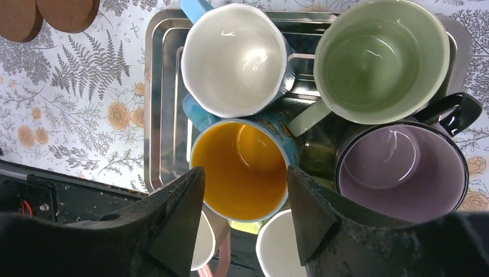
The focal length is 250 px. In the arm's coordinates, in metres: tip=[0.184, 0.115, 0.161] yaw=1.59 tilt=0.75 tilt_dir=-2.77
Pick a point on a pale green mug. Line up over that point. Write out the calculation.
Pale green mug: pixel (382, 54)
Going straight down, the gripper lands at: (287, 134)
Gap right in the picture ≈ 0.093 m
Gap up in the picture ≈ 0.085 m
Picture right, in the arm's axes = (cos(yaw), sin(yaw)) = (cos(1.59), sin(1.59)) = (-0.019, 1.000)
Picture up, in the arm's axes = (-sin(yaw), cos(yaw)) = (-1.000, -0.019)
Move = gap right · picture right + gap up · picture up = 0.093 · (-0.019, 1.000) + 0.085 · (-1.000, -0.019) = (-0.087, 0.091) m
Target = tip + move = (0.184, 0.115) + (-0.087, 0.091) = (0.097, 0.206) m
Distance to move = √((-0.087)² + 0.091²) = 0.126 m
Lined up before the move (within 0.02 m)? 0.126 ≥ 0.02, so no
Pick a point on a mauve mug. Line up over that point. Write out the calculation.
Mauve mug: pixel (403, 172)
Going straight down, the gripper lands at: (287, 134)
Gap right in the picture ≈ 0.121 m
Gap up in the picture ≈ -0.033 m
Picture right, in the arm's axes = (cos(yaw), sin(yaw)) = (cos(1.59), sin(1.59)) = (-0.019, 1.000)
Picture up, in the arm's axes = (-sin(yaw), cos(yaw)) = (-1.000, -0.019)
Move = gap right · picture right + gap up · picture up = 0.121 · (-0.019, 1.000) + (-0.033) · (-1.000, -0.019) = (0.031, 0.122) m
Target = tip + move = (0.184, 0.115) + (0.031, 0.122) = (0.215, 0.237) m
Distance to move = √(0.031² + 0.122²) = 0.126 m
Lined up before the move (within 0.02 m)? 0.126 ≥ 0.02, so no
